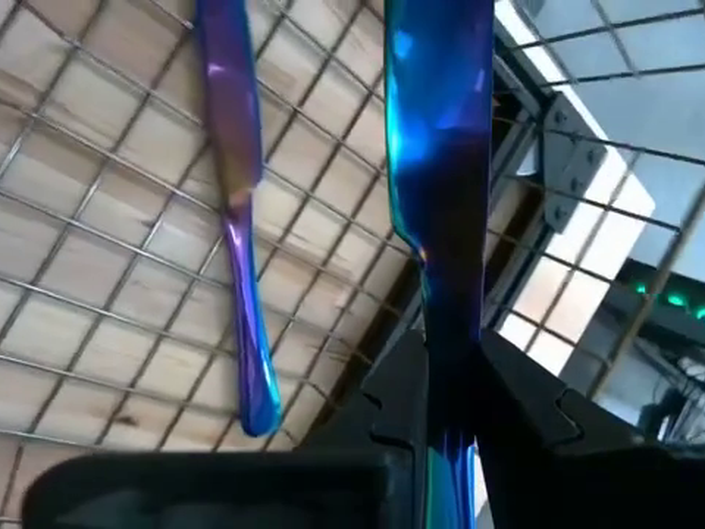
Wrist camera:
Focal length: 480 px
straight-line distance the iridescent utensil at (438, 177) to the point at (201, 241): 15.0 centimeters.
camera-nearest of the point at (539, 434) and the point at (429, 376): The point at (539, 434).
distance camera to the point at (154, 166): 19.5 centimeters.
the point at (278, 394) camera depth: 24.8 centimeters.
